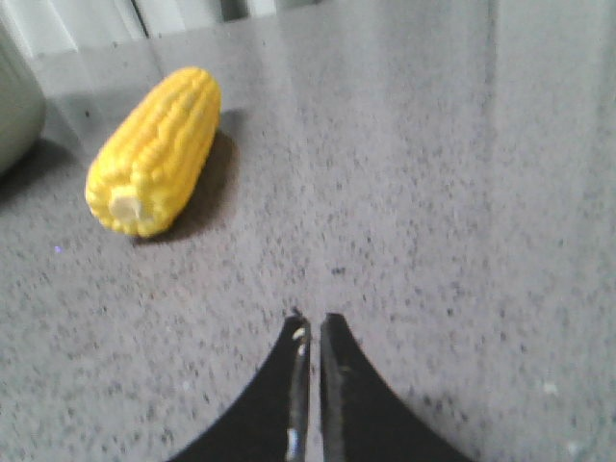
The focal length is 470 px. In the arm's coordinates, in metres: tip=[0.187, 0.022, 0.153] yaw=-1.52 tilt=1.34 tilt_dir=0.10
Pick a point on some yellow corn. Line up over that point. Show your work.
Yellow corn: at (144, 172)
Spot straight below the gripper: (346, 445)
Error right in the picture ≈ -0.077 m
Error up in the picture ≈ 0.118 m
Picture right, in the arm's axes = (cos(yaw), sin(yaw)) = (cos(-1.52), sin(-1.52)) = (0.051, -0.999)
Picture up, in the arm's axes = (-sin(yaw), cos(yaw)) = (0.999, 0.051)
Move = error right * picture right + error up * picture up = -0.077 * (0.051, -0.999) + 0.118 * (0.999, 0.051) = (0.114, 0.083) m
Target = tip + move = (0.187, 0.022) + (0.114, 0.083) = (0.301, 0.105) m
Distance to move = sqrt(0.114^2 + 0.083^2) = 0.141 m
Lined up already (within 0.02 m)? 0.141 >= 0.02, so no
